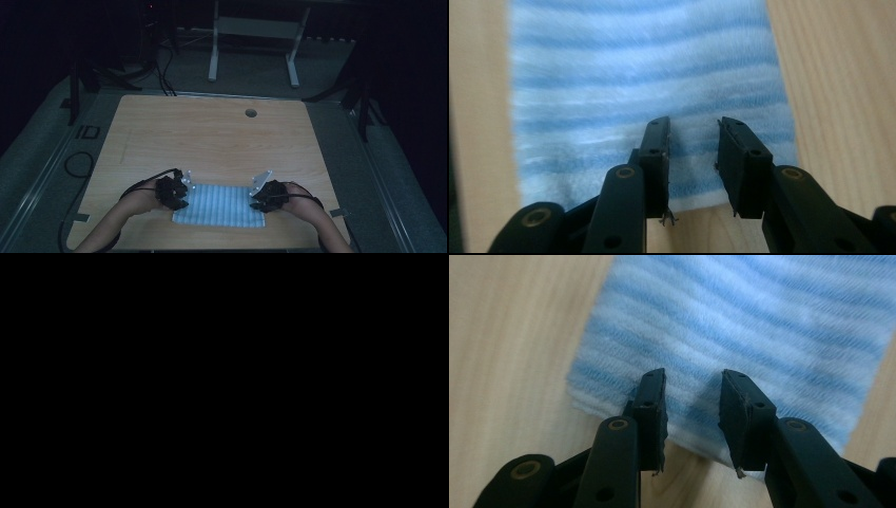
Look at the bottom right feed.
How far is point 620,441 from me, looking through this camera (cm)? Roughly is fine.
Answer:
About 6 cm from the camera.
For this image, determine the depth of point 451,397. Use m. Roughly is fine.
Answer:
Depth: 0.13 m.
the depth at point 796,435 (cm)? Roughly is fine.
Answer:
Somewhere near 7 cm.
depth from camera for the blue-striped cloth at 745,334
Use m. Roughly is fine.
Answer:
It's roughly 0.11 m from the lens.
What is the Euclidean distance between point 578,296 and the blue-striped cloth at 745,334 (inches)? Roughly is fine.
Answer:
4 in
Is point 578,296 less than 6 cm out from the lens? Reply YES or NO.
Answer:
NO
